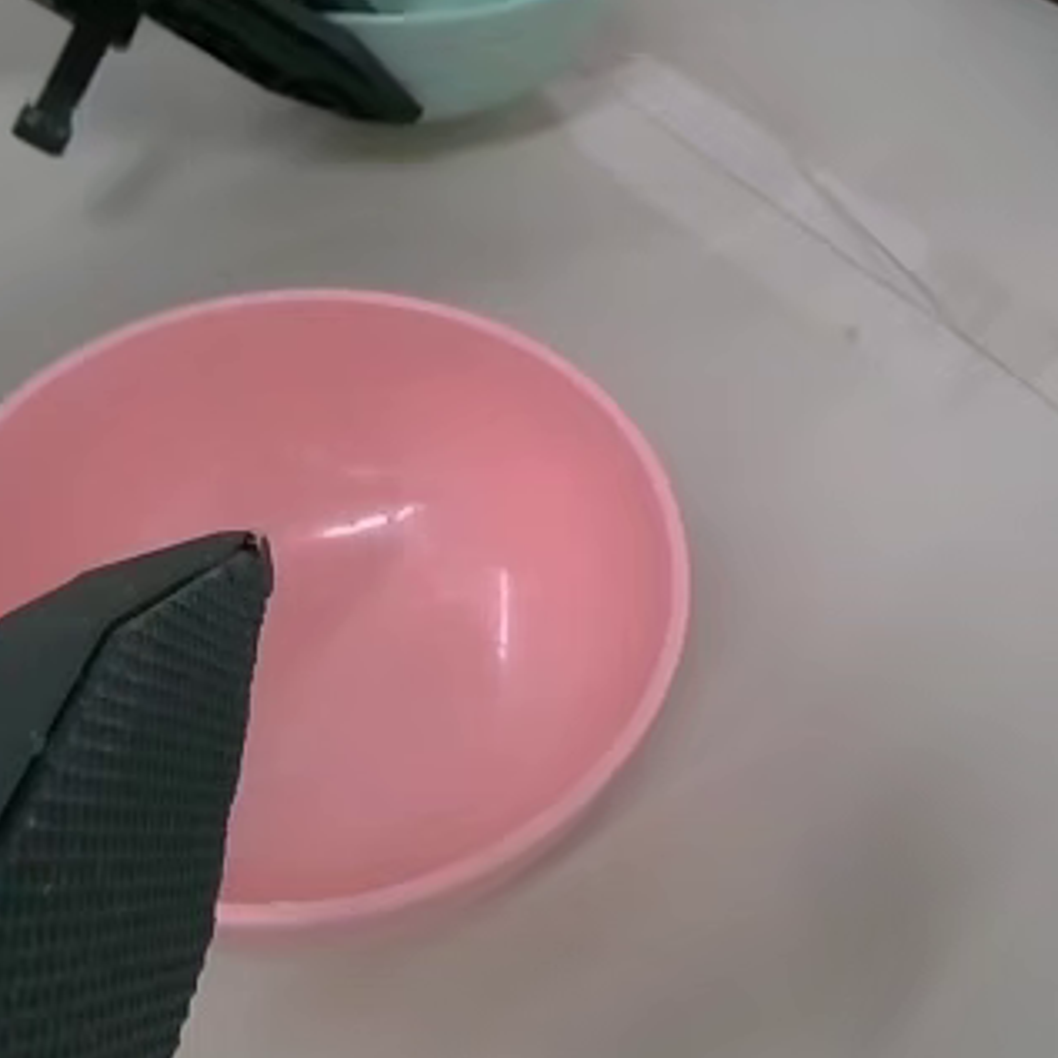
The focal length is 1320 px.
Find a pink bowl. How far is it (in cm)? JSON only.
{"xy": [472, 639], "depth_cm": 27.9}
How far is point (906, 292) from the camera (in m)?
0.385
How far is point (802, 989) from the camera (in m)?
0.243
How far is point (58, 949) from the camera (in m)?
0.066
